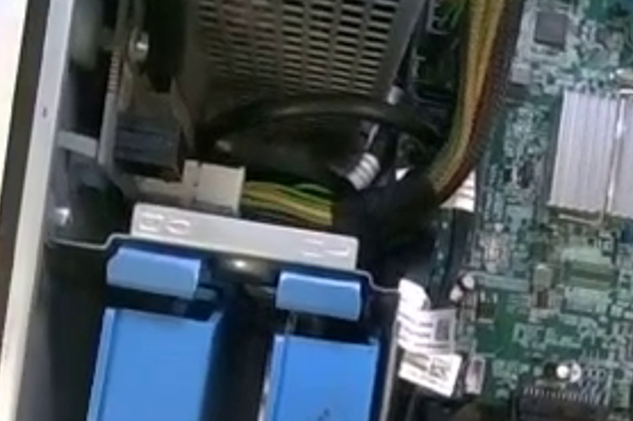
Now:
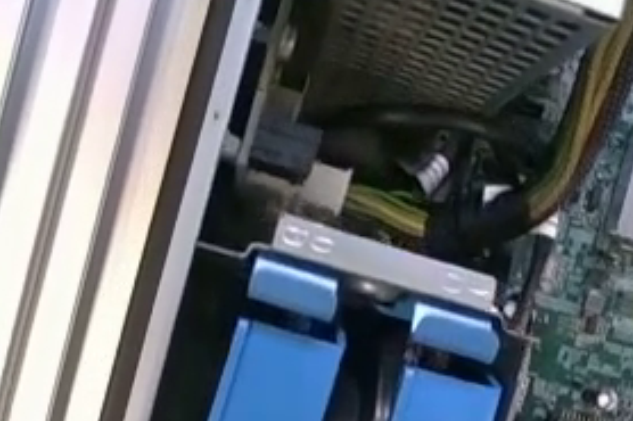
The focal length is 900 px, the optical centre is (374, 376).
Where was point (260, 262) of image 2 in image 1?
[121, 251]
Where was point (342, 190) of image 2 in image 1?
[237, 187]
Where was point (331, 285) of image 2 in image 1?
[193, 265]
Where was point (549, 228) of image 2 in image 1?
[464, 201]
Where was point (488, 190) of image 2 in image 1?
[399, 173]
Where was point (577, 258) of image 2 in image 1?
[518, 234]
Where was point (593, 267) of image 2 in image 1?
[535, 241]
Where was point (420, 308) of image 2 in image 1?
[284, 276]
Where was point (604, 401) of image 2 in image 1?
[564, 373]
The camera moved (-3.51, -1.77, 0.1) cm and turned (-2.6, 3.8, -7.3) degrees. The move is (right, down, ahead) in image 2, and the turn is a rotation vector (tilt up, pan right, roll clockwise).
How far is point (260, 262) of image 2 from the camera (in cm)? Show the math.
Match in image 1: (121, 251)
Lens distortion: small
With the camera's turn undone = (121, 251) rotated by (2.6, -3.8, 7.3) degrees = (74, 170)
Shift in x = 74 − 260 = -186 px
Pixels from centre = 74 − 374 = -300 px
Depth = (focal length × move right − pixels from centre × move ahead) ÷ shift = (900 × (-3.51) − (-300) × 0.1) ÷ (-186) = (-3159 − (-30)) ÷ (-186) = -3129 ÷ (-186) = 16.8 cm
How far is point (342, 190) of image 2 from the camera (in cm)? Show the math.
Match in image 1: (237, 187)
Lens distortion: small
With the camera's turn undone = (237, 187) rotated by (2.6, -3.8, 7.3) degrees = (202, 121)
Shift in x = 202 − 342 = -140 px
Pixels from centre = 202 − 374 = -172 px
Depth = (focal length × move right − pixels from centre × move ahead) ÷ shift = (900 × (-3.51) − (-172) × 0.1) ÷ (-140) = (-3159 − (-17.2)) ÷ (-140) = -3141.8 ÷ (-140) = 22.4 cm
